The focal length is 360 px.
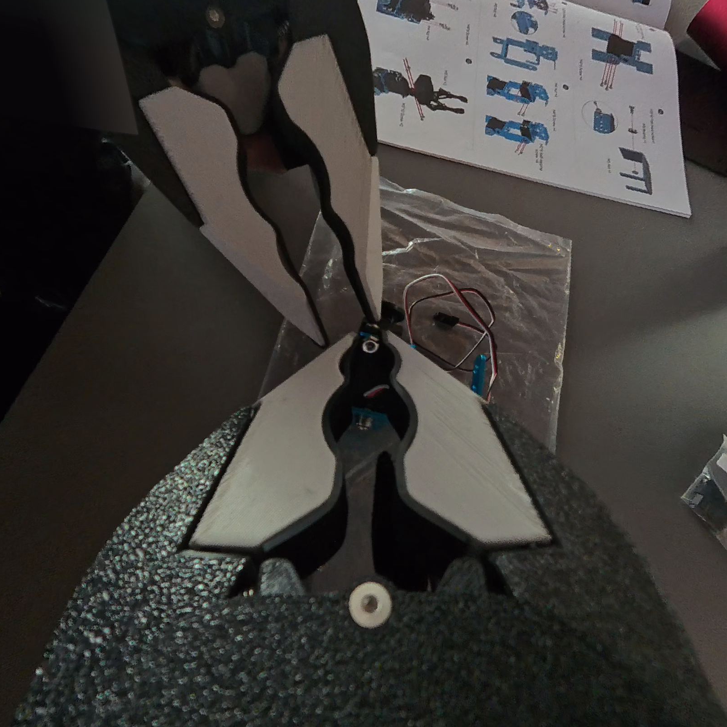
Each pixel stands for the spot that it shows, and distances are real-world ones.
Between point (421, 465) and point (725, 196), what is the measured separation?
403mm

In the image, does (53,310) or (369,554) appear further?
(53,310)

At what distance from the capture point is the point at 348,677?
44 millimetres

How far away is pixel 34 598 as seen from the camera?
15.9 cm

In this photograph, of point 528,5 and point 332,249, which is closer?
point 332,249

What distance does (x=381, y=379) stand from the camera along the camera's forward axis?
147 mm

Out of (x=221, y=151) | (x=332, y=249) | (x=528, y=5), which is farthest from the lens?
(x=528, y=5)

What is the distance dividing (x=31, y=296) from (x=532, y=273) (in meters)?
0.327

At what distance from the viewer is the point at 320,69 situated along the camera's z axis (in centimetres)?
13.0

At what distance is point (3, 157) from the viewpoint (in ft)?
0.694

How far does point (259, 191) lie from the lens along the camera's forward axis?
0.772 feet

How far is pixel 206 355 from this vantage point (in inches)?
7.91

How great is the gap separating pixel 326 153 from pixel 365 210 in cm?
2.4

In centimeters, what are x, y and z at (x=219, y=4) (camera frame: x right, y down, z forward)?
(-4.5, -11.3, 12.0)

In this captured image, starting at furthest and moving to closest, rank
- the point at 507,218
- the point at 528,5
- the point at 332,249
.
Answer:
the point at 528,5 > the point at 507,218 > the point at 332,249

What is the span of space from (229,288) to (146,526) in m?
0.169

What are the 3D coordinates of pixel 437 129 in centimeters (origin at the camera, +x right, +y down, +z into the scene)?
(5.6, -17.3, 27.3)

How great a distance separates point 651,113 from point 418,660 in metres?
0.439

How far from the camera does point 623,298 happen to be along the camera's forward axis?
10.02 inches

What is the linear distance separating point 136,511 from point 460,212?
0.252 metres

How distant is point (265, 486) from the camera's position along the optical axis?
0.074 m

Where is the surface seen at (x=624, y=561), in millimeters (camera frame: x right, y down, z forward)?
(43, 33, 58)

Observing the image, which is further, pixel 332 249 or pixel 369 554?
pixel 332 249
